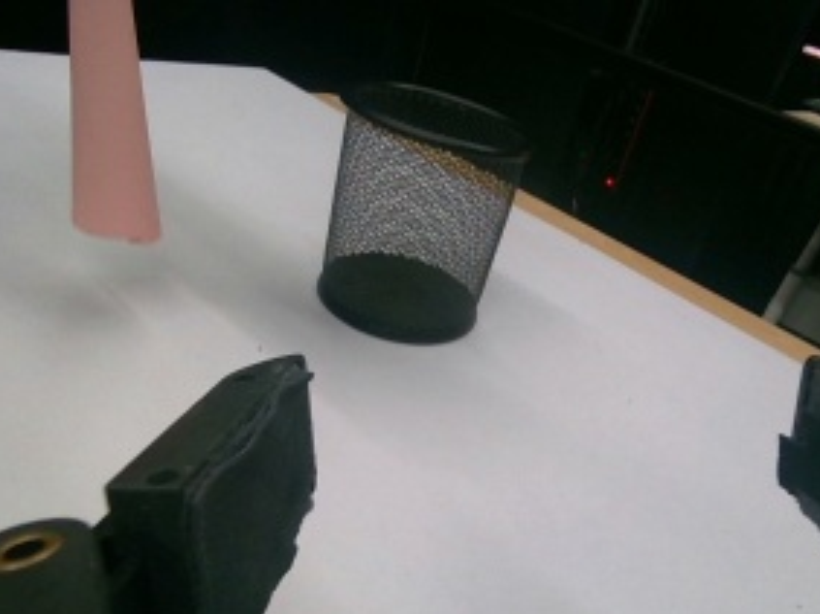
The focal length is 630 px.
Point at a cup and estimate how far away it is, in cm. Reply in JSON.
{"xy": [434, 152], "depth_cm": 25.8}
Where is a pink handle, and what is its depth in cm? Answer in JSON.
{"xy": [114, 170], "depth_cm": 23.0}
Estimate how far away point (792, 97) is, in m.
1.455
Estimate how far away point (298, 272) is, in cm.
32.8
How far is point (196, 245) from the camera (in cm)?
32.2
